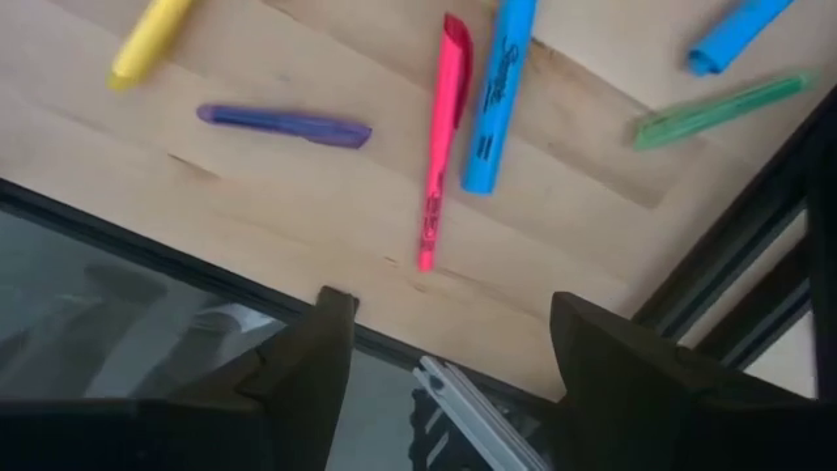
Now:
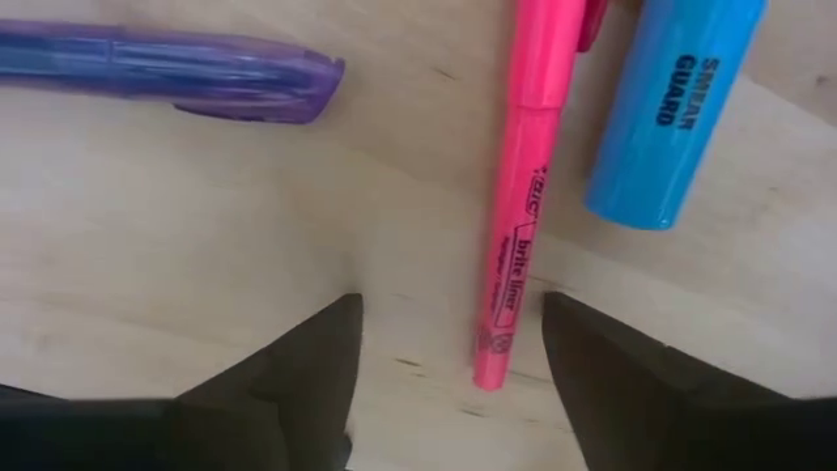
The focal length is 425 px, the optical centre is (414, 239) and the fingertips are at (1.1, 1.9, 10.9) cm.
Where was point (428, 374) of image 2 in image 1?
[398, 266]
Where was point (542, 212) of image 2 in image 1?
[444, 187]
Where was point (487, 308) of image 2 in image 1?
[422, 229]
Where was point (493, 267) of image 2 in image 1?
[425, 210]
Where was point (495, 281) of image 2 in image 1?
[425, 216]
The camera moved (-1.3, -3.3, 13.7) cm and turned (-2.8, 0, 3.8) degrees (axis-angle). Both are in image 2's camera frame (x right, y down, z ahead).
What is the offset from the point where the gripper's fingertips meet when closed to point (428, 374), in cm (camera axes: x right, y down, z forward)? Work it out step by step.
In image 1: (398, 266)
Lens distortion: small
Corrected for the turn = (398, 266) rotated by (2.8, 0, -3.8) degrees = (399, 246)
Shift in y = 246 - 374 = -128 px
Pixels from centre = 246 - 239 = 7 px
Depth = (focal length · move down - pixels from centre · move ahead) / shift = (425 · (-3.3) - 7 · 13.7) / (-128) = (-1402.5 - 95.9) / (-128) = -1498.4 / (-128) = 11.7 cm
Right of the camera = (x - centre x) · depth / focal length = (428 - 414) · 11.7 / 425 = 0.4 cm
Down from the camera = (y - centre y) · depth / focal length = (374 - 239) · 11.7 / 425 = 3.7 cm
From the fingertips = (right, down, depth) - fingertips = (0.4, 3.7, 11.7) - (1.1, 1.9, 10.9) = (-0.7, 1.8, 0.8) cm
Between the fingers? no
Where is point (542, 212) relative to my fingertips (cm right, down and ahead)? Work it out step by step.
In image 1: (444, 187)
Lens distortion: small
Corrected for the turn = (444, 187) rotated by (2.8, 0, -3.8) degrees = (440, 164)
Shift in x = 440 - 542 = -102 px
Pixels from centre = 440 - 414 = 26 px
Depth = (focal length · move right - pixels from centre · move ahead) / shift = (425 · (-1.3) - 26 · 13.7) / (-102) = (-552.5 - 356.2) / (-102) = -908.7 / (-102) = 8.9 cm
Right of the camera = (x - centre x) · depth / focal length = (542 - 414) · 8.9 / 425 = 2.7 cm
Down from the camera = (y - centre y) · depth / focal length = (212 - 239) · 8.9 / 425 = -0.6 cm
From the fingertips = (right, down, depth) - fingertips = (2.7, -0.6, 8.9) - (1.1, 1.9, 10.9) = (1.6, -2.5, -2.0) cm
Between the fingers? no
